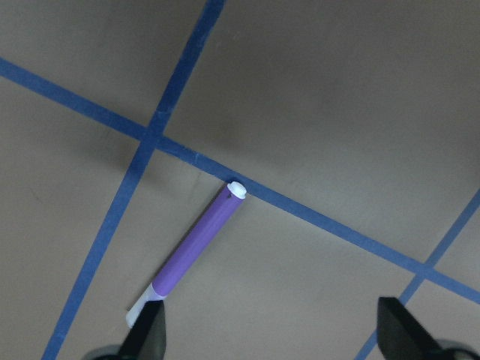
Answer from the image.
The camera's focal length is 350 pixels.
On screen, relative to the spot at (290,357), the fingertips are higher.
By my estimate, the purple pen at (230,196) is 231 mm from the camera.
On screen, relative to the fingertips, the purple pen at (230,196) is higher.
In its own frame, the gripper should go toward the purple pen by 21 mm to the left and 39 mm up.
